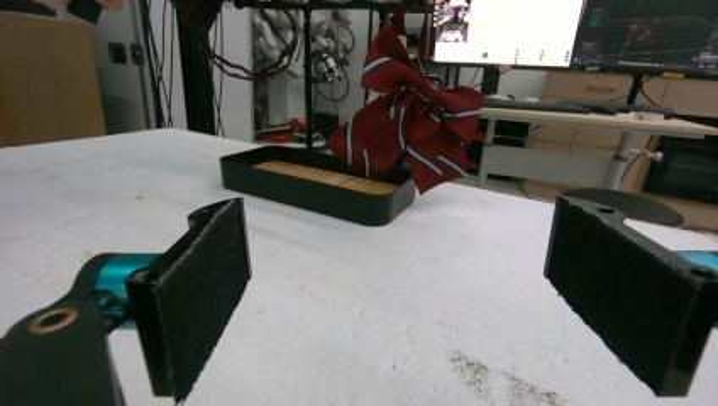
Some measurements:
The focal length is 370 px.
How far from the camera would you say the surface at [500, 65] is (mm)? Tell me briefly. Roughly 1620 mm from the viewpoint.
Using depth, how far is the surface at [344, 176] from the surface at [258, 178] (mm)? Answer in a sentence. My estimate is 102 mm.
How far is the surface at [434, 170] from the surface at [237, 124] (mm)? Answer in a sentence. The distance is about 2368 mm.
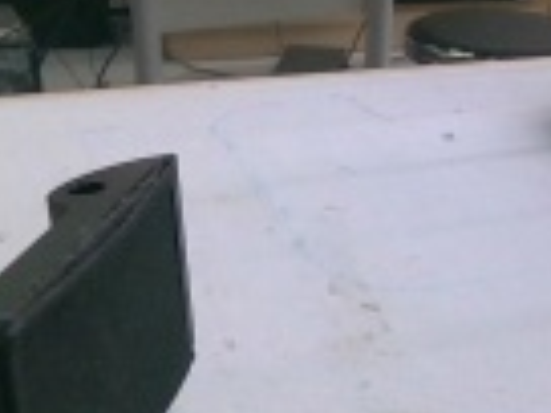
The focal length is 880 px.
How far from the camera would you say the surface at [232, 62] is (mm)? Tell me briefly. Roughly 2692 mm from the viewpoint.
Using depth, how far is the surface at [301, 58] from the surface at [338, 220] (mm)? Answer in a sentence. My estimate is 2300 mm.
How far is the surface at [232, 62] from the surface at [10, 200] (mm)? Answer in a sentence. The distance is about 2409 mm.
